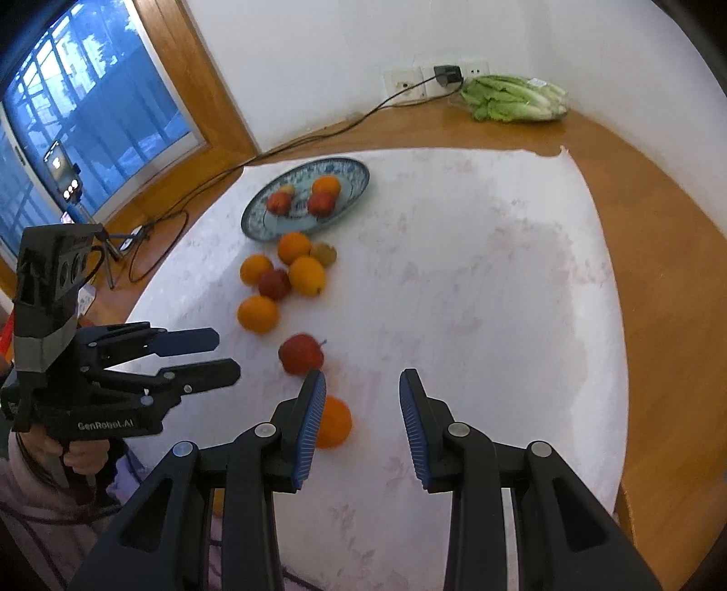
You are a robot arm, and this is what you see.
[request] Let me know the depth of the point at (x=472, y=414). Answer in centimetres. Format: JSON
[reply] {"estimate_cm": 15.9}
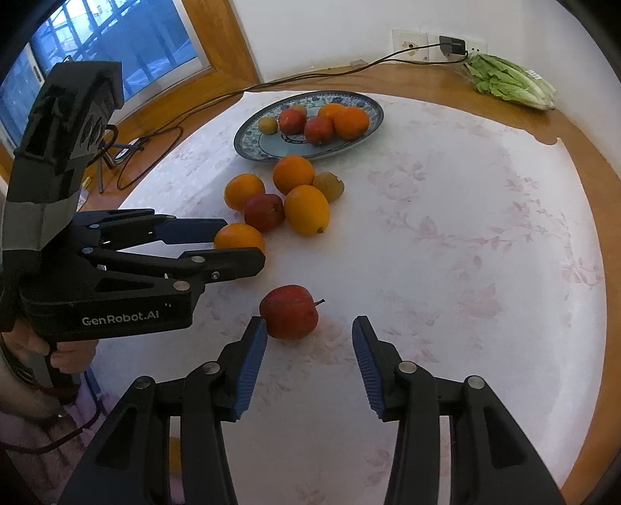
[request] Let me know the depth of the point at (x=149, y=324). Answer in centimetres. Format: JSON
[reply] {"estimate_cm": 7.7}
